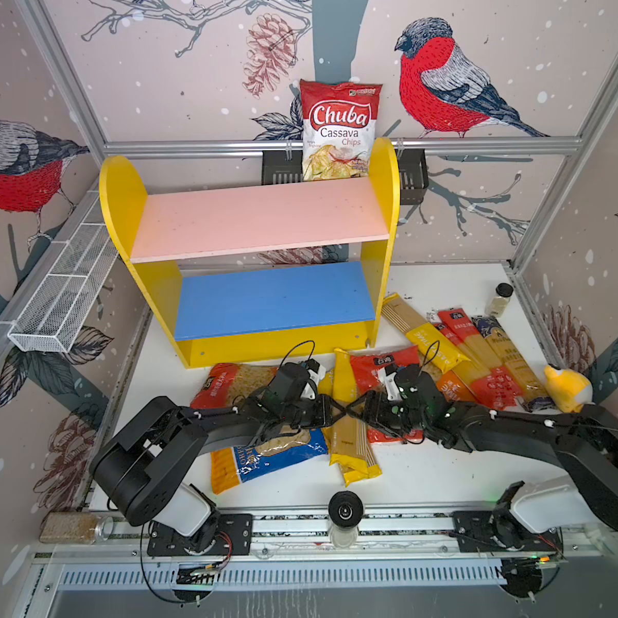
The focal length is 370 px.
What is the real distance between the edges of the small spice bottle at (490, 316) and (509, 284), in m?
0.105
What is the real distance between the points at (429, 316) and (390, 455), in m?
0.426
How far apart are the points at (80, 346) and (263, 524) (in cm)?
58.0
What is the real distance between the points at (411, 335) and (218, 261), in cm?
68.8
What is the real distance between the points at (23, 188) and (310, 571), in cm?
92.3
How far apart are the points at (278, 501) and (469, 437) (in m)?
0.435
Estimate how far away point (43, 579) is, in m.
0.708
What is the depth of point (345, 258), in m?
1.264
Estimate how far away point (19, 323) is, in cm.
65.3
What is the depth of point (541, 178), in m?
1.044
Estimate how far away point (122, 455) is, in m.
0.460
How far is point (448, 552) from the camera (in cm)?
72.9
